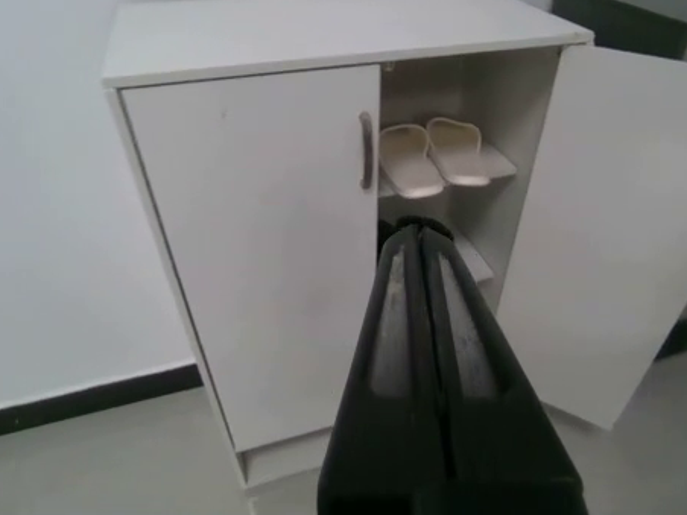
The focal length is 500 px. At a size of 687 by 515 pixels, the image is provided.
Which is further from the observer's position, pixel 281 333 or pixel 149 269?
pixel 149 269

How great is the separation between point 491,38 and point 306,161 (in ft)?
0.803

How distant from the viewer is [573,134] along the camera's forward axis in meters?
0.633

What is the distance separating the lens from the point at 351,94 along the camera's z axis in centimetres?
52.8

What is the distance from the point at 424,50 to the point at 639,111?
285mm

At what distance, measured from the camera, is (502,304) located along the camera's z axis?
2.790 feet

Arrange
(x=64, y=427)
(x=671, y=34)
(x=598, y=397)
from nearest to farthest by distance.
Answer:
(x=671, y=34)
(x=598, y=397)
(x=64, y=427)

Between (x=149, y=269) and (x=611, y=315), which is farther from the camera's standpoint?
(x=149, y=269)

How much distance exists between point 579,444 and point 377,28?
96.4 centimetres

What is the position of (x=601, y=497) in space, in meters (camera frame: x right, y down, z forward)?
(0.531, 0.495, 0.971)

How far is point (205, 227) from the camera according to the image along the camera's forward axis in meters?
0.569

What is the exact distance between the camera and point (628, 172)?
0.625m

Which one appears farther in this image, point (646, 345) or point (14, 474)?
point (14, 474)

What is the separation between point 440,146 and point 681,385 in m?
0.934

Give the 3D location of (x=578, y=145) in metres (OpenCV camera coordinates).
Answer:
(0.313, -0.150, 0.639)

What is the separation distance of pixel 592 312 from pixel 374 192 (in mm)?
431

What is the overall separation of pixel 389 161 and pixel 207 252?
0.303m

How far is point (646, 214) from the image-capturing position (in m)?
0.643

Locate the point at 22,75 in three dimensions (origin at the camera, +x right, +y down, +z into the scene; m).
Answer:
(-0.436, -0.249, 0.707)

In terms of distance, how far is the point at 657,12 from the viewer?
2.094ft

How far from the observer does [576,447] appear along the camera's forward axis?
1046 millimetres

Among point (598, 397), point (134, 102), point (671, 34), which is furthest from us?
point (598, 397)

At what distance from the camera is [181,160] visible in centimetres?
51.3
